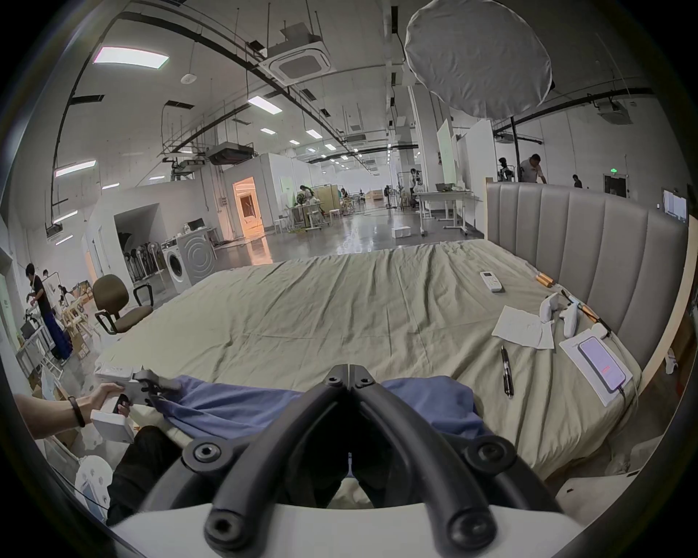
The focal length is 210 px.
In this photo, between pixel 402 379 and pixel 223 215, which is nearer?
pixel 402 379

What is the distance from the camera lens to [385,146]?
6.925 meters

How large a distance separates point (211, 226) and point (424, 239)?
24.523ft

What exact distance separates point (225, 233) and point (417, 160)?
7.809m

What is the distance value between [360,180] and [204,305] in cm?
764.0

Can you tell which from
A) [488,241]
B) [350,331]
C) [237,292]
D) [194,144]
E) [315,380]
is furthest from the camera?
[194,144]

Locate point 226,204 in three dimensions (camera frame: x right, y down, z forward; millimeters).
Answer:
(-4810, -2924, 6849)

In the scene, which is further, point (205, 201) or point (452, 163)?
point (205, 201)

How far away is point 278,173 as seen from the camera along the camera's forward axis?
6.763m

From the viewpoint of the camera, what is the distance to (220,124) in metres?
5.192

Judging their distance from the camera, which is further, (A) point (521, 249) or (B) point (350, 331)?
(A) point (521, 249)

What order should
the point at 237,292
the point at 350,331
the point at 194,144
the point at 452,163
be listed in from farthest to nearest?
the point at 194,144 → the point at 452,163 → the point at 237,292 → the point at 350,331

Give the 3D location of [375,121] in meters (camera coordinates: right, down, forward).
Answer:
(1.034, -6.168, 6.505)

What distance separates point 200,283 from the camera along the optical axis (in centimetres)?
122.0

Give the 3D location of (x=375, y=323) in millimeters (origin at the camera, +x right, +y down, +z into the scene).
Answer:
(72, 119, 548)

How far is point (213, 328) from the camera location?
62.2 cm

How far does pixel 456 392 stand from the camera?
27.8 cm

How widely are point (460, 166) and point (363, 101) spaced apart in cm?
546.4

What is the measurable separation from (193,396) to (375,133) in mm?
8888

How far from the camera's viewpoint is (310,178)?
7393mm

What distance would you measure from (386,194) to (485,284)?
734.1 centimetres

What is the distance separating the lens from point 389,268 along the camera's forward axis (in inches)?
35.18

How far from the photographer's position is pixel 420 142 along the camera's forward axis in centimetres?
484.7
